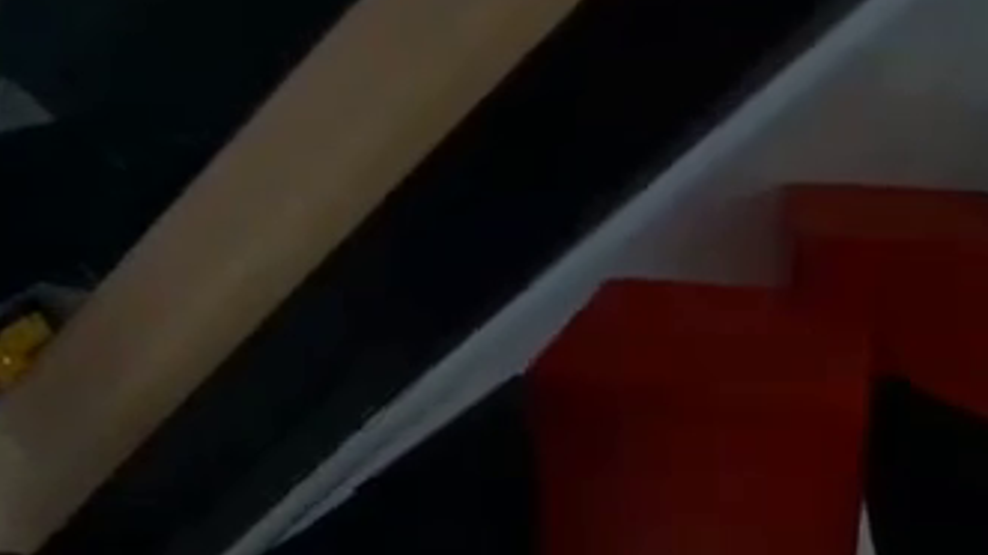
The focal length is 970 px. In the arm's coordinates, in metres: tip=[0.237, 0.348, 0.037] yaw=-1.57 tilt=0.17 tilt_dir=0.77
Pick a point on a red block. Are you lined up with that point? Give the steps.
Red block: at (696, 472)
Where the gripper would land: (720, 429)
Offset right in the picture ≈ -0.002 m
Offset up in the picture ≈ 0.004 m
Picture right, in the arm's axes = (cos(yaw), sin(yaw)) = (cos(-1.57), sin(-1.57)) = (0.001, -1.000)
Picture up, in the arm's axes = (-sin(yaw), cos(yaw)) = (1.000, 0.001)
Move = offset right × picture right + offset up × picture up = -0.002 × (0.001, -1.000) + 0.004 × (1.000, 0.001) = (0.004, 0.002) m
Goal = tip + move = (0.237, 0.348) + (0.004, 0.002) = (0.241, 0.350) m
Distance to move = √(0.004² + 0.002²) = 0.004 m
Lined up (within 0.02 m)? 0.004 < 0.02, so yes
